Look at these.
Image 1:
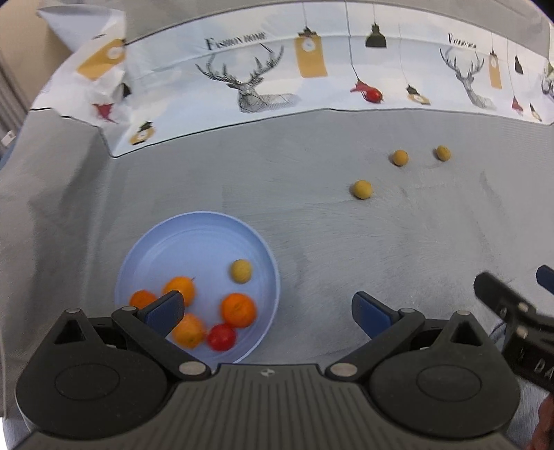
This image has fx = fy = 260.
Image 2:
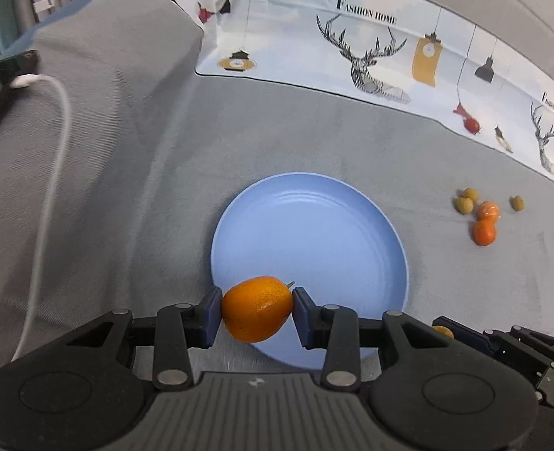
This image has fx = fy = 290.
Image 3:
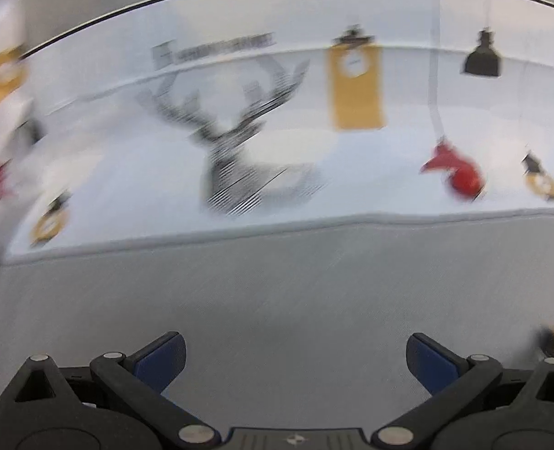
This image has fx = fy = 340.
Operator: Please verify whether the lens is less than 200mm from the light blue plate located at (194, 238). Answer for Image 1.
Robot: no
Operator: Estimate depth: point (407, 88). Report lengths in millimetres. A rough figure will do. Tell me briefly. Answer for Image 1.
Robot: The z-distance from the camera to point (407, 88) is 462mm.
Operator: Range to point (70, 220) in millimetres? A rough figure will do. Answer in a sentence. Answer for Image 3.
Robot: From the look of it, point (70, 220) is 340mm from the camera.
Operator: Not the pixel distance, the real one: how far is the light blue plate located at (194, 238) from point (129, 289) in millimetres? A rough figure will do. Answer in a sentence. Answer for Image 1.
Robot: Taking depth into account, the light blue plate located at (194, 238) and point (129, 289) are 103mm apart.
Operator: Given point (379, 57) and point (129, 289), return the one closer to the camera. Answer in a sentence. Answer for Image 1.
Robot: Out of point (379, 57) and point (129, 289), closest to the camera is point (129, 289).
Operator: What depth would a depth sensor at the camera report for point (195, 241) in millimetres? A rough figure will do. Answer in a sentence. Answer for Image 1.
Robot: The distance from the camera to point (195, 241) comes out to 303mm.
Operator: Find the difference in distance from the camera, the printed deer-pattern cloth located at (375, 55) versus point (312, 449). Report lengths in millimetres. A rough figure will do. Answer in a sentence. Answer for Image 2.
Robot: Relative to the camera, the printed deer-pattern cloth located at (375, 55) is deeper than point (312, 449) by 433mm.
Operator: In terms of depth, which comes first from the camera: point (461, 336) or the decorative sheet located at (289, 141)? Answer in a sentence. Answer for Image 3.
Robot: Comparing point (461, 336) with the decorative sheet located at (289, 141), the nearer to the camera is point (461, 336).
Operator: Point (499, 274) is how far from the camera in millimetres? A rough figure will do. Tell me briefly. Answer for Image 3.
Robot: Point (499, 274) lies at roughly 259mm from the camera.
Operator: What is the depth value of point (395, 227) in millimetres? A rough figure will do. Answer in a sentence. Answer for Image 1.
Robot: From the look of it, point (395, 227) is 305mm from the camera.
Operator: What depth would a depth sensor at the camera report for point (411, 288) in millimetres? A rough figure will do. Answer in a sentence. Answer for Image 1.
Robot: Relative to the camera, point (411, 288) sits at a depth of 263mm.
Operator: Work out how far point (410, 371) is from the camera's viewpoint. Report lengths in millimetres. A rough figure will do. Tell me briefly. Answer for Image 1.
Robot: The z-distance from the camera to point (410, 371) is 55mm.
